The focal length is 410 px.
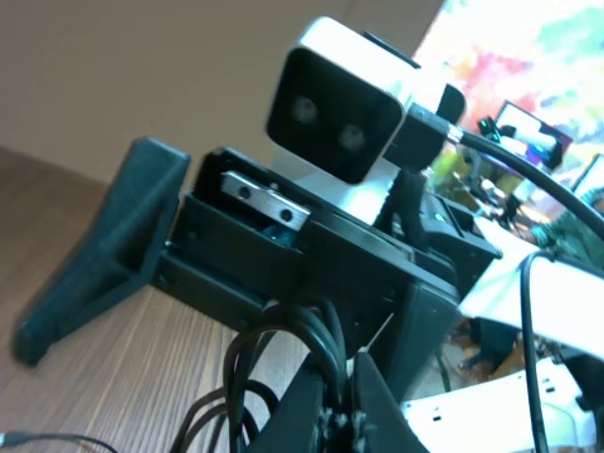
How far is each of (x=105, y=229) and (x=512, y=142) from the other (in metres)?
2.19

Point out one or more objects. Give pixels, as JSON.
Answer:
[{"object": "cables", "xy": [262, 386]}]

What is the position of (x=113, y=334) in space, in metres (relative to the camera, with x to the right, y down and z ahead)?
(-0.250, 0.144, 0.570)

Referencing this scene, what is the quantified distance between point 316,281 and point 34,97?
0.80 metres

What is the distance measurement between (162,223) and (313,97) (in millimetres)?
71

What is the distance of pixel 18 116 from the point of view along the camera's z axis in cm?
77.3

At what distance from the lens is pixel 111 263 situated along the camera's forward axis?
129 mm

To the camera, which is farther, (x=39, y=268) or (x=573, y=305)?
(x=39, y=268)

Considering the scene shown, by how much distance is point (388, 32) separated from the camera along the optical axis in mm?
693

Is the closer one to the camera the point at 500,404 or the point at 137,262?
the point at 137,262

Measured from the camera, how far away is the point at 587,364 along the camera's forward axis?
32.8 centimetres

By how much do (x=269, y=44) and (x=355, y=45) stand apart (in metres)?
0.63

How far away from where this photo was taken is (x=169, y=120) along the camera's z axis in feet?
2.54

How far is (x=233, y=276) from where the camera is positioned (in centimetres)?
17.6

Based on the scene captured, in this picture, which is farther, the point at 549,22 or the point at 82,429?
the point at 549,22

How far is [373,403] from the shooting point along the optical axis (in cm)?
6.6

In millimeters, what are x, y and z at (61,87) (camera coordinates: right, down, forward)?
(-416, -242, 749)

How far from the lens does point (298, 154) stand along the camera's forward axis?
0.16 meters
